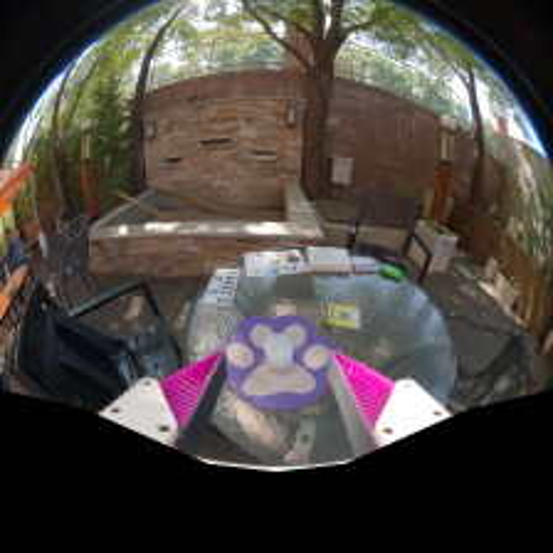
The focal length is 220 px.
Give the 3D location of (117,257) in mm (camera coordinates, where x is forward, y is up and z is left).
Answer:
(1732, 180, 1610)

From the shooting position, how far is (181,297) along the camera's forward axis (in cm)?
166.8

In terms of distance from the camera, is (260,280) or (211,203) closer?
(260,280)

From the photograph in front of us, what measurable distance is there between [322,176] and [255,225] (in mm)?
2094

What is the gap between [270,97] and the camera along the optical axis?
7.573 feet

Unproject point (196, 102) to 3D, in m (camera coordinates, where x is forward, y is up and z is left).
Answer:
(2.272, 2.631, 1.222)

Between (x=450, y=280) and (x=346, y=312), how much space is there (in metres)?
2.450

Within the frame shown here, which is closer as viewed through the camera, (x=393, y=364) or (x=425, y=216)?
(x=393, y=364)

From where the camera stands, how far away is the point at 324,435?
0.308 m

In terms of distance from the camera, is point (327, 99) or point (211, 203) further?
point (211, 203)

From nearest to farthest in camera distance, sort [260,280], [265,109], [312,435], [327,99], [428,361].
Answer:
[312,435] < [428,361] < [260,280] < [327,99] < [265,109]

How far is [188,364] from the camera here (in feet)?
1.379

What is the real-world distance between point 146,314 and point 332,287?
147.5cm

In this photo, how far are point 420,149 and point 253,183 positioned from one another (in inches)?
125.14

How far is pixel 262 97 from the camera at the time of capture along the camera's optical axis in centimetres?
230.6

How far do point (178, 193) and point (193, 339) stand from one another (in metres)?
3.435

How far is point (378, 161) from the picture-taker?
9.887 feet

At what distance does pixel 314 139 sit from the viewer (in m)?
2.610

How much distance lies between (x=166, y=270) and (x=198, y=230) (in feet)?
1.836

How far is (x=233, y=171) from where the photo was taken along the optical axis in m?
3.021

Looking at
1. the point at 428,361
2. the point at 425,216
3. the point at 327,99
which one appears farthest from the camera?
the point at 425,216

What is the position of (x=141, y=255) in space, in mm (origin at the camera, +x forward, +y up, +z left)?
(1728, 189, 1257)

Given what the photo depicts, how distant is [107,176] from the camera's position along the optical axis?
2213 millimetres
